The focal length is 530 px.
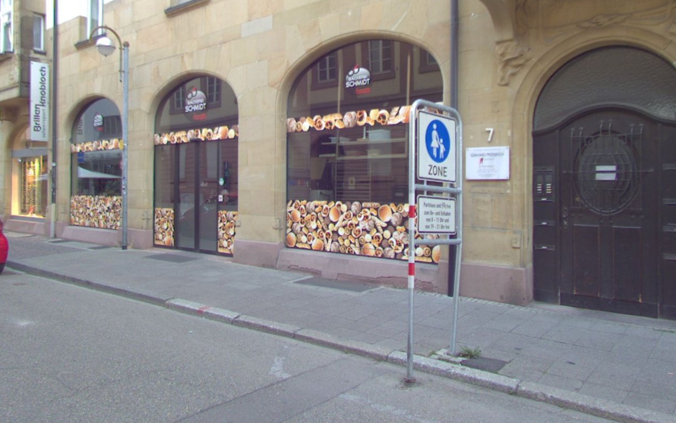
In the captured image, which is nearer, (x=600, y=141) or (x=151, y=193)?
(x=600, y=141)

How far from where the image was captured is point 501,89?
6666 millimetres

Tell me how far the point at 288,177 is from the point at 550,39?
4.55m

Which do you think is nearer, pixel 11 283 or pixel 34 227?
pixel 11 283

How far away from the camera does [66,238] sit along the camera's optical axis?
13671 mm

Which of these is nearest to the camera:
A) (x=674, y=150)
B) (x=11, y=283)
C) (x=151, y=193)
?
(x=674, y=150)

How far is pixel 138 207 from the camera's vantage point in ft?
38.0

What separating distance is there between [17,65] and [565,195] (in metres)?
14.4

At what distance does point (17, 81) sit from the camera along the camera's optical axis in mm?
13982

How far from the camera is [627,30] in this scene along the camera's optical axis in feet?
19.4

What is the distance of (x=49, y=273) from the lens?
920cm

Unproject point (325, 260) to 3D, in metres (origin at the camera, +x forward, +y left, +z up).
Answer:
(8.43, 0.21, -0.74)

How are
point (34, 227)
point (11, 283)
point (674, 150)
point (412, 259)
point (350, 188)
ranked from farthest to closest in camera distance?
point (350, 188)
point (34, 227)
point (11, 283)
point (412, 259)
point (674, 150)

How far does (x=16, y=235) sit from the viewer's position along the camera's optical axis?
15.7 metres

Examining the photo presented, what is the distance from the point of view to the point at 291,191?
9204 mm

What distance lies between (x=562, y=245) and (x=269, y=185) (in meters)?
4.70

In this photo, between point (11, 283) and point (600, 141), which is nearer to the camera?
point (600, 141)

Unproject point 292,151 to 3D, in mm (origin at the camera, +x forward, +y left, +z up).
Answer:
(9230, 814, 1030)

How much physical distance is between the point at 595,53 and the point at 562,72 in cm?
39

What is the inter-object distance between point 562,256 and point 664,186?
1.31 metres

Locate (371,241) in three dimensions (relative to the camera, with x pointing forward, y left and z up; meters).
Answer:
(8.13, -0.50, -0.43)

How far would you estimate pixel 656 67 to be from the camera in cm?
1074

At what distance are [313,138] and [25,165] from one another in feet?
40.0
